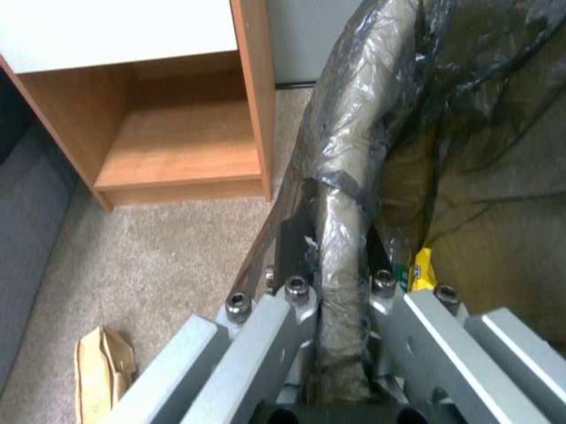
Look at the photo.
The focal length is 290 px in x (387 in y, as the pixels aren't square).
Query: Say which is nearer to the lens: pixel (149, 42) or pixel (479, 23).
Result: pixel (479, 23)
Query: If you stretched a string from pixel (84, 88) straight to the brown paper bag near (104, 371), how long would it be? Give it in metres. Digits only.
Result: 0.433
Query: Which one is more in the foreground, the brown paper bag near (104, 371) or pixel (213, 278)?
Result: brown paper bag near (104, 371)
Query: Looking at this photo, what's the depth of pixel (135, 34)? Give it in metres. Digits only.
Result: 0.415
